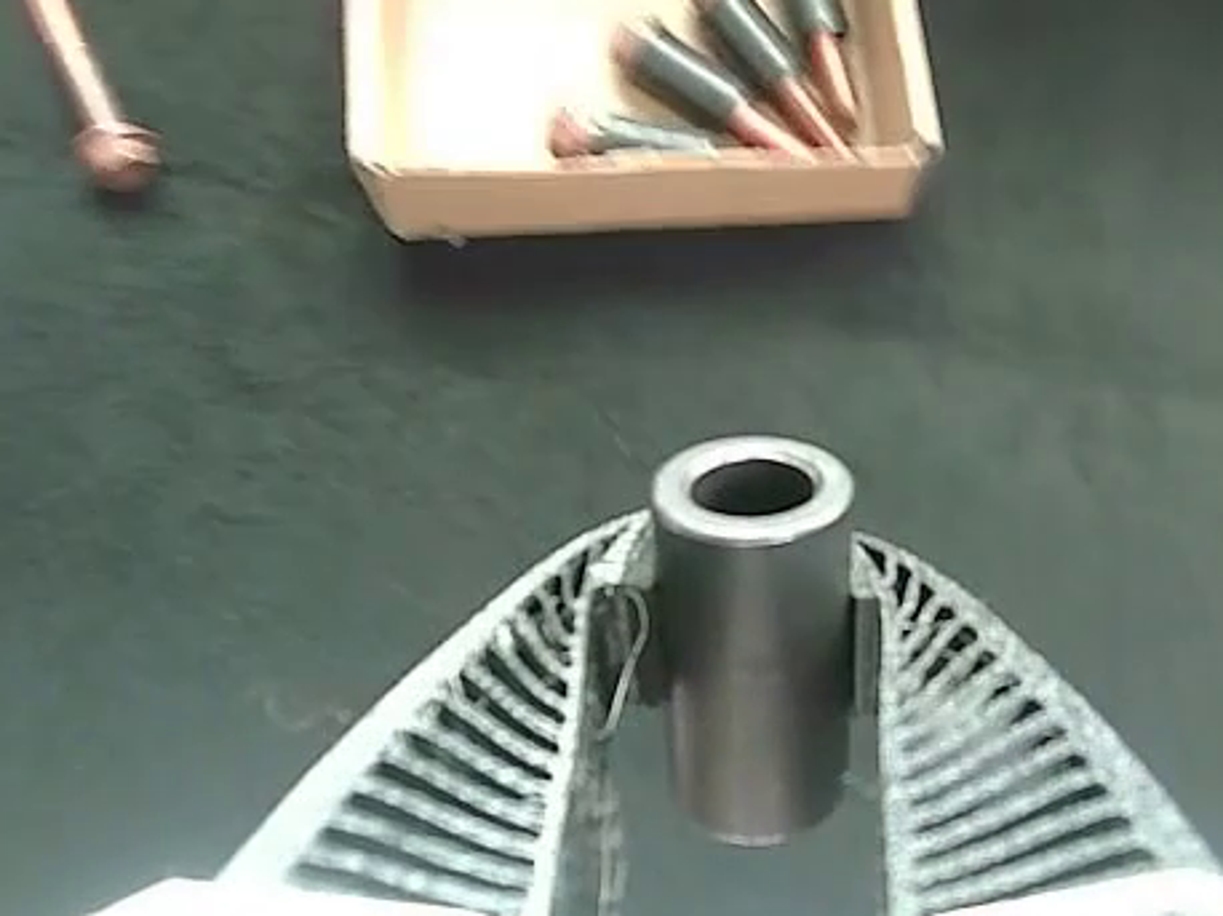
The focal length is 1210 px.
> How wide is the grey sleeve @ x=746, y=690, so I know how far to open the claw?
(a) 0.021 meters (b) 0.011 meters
(a) 0.021 meters
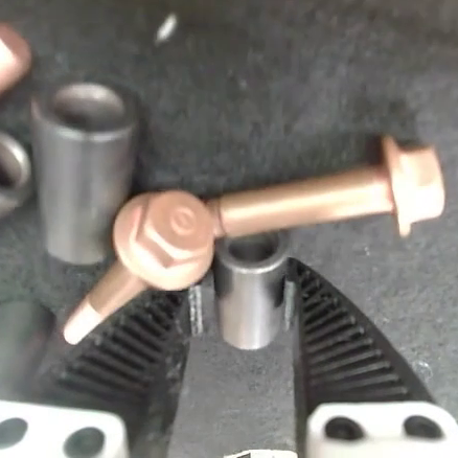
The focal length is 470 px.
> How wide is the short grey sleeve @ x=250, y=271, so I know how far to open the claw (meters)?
0.018 meters
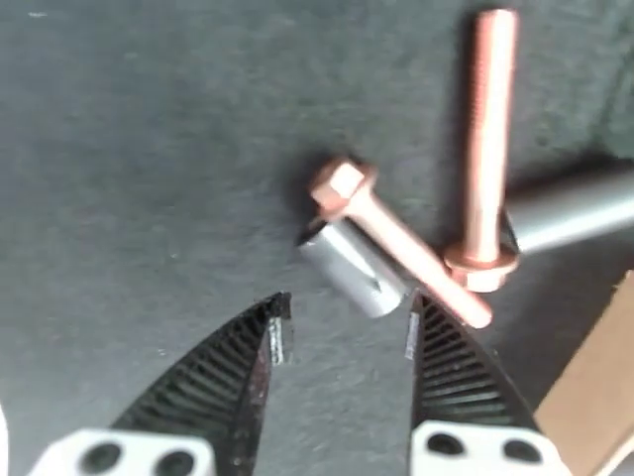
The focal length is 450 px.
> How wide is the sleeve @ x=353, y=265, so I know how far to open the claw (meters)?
0.020 meters
